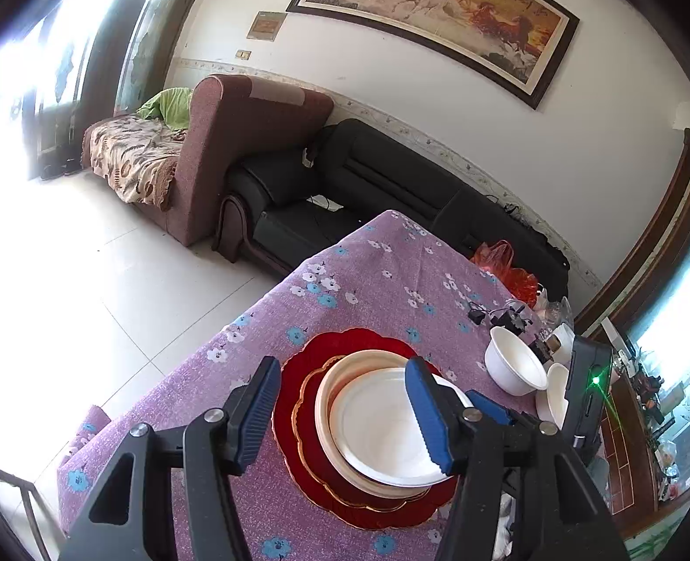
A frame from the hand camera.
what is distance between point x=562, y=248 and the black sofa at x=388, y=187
1306 mm
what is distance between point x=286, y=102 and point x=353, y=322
1300 mm
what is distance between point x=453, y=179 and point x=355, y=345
1499 mm
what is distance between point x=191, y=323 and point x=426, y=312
1017 mm
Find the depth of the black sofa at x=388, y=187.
1481 mm
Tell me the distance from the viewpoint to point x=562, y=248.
1440 mm
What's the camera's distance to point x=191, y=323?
1046 mm
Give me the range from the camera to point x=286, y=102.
1156 mm
